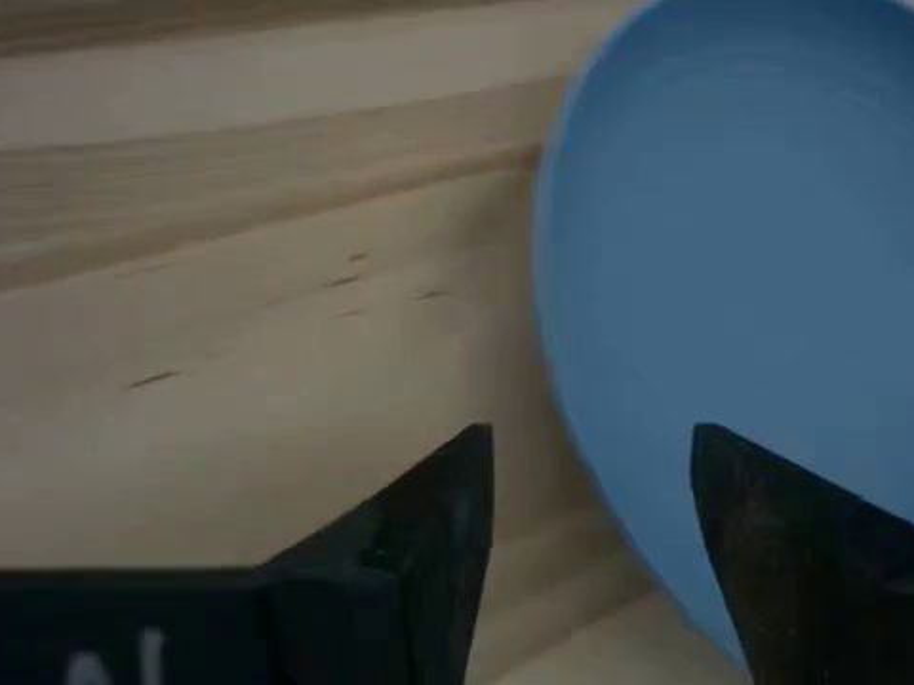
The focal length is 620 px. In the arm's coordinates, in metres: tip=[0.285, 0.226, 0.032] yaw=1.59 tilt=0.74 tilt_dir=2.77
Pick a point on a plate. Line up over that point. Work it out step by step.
Plate: pixel (827, 267)
Going straight down, the gripper lands at: (549, 474)
Error right in the picture ≈ 0.086 m
Error up in the picture ≈ 0.063 m
Picture right, in the arm's axes = (cos(yaw), sin(yaw)) = (cos(1.59), sin(1.59)) = (-0.019, 1.000)
Picture up, in the arm's axes = (-sin(yaw), cos(yaw)) = (-1.000, -0.019)
Move = error right · picture right + error up · picture up = 0.086 · (-0.019, 1.000) + 0.063 · (-1.000, -0.019) = (-0.065, 0.085) m
New position = tip + move = (0.285, 0.226) + (-0.065, 0.085) = (0.220, 0.311) m
Length of the move = √((-0.065)² + 0.085²) = 0.107 m
Lined up before the move (within 0.02 m)? 0.107 ≥ 0.02, so no
